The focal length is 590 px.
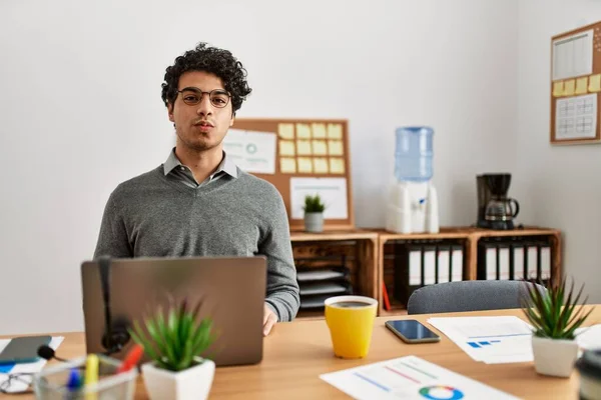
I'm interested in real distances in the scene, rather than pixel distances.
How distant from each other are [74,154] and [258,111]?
95 cm

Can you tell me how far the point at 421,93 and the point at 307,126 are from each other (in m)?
0.69

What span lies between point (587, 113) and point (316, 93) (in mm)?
1350

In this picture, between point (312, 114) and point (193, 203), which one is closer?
point (193, 203)

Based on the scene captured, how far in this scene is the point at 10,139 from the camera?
113 inches

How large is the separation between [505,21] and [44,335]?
3.00m

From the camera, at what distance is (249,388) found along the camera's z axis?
101 cm

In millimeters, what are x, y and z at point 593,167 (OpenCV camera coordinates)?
(1415, -157, 2855)

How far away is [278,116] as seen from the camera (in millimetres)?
3135

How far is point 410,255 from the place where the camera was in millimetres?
2938

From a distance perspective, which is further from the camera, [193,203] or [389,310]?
[389,310]

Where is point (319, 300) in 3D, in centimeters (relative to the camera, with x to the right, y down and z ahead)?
(9, 49, 286)

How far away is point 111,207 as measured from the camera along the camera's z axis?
1.83 m

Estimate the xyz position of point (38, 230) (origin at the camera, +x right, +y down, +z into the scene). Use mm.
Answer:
(-1293, 151, 2920)

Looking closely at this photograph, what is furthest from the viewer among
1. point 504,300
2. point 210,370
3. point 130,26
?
point 130,26

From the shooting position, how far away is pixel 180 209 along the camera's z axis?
5.91 feet

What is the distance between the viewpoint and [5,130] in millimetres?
2867

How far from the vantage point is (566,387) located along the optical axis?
3.33 feet

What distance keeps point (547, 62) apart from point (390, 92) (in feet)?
2.76

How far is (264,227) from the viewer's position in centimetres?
186

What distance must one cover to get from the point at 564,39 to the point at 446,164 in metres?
0.87

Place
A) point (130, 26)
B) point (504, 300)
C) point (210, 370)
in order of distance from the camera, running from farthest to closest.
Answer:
point (130, 26) > point (504, 300) > point (210, 370)

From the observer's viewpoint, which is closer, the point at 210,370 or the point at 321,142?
the point at 210,370
